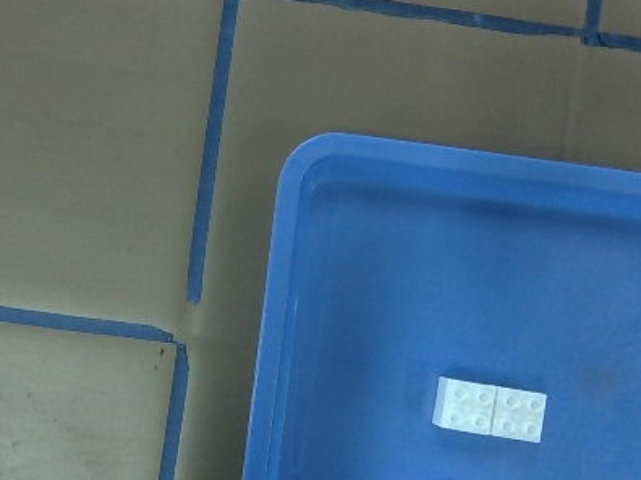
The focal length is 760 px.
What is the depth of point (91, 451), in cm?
47.6
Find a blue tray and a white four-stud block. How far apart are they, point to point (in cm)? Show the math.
Blue tray: at (588, 286), depth ≈ 49.9 cm
White four-stud block: at (473, 408), depth ≈ 46.7 cm
Difference across the image ≈ 11.3 cm
Depth difference = 49.9 - 46.7 = 3.2 cm
Distance = √(difference across the image² + depth difference²) = √(11.3² + 3.2²) = 11.7 cm
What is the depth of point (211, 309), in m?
0.484
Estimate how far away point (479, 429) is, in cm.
46.8
